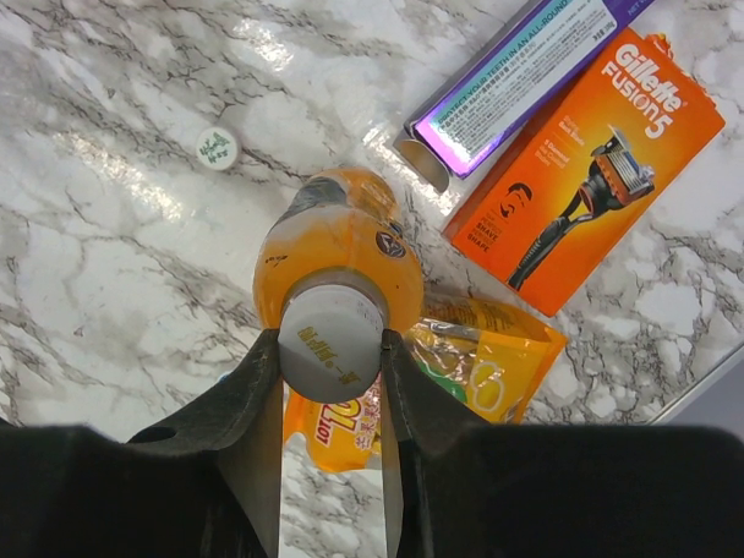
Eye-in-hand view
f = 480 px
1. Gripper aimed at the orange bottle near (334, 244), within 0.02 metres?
yes
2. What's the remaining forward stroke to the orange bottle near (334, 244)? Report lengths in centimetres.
3.2 centimetres
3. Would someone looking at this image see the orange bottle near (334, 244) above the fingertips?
yes
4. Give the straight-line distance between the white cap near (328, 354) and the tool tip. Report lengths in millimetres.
11 millimetres
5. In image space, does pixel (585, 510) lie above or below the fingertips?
below
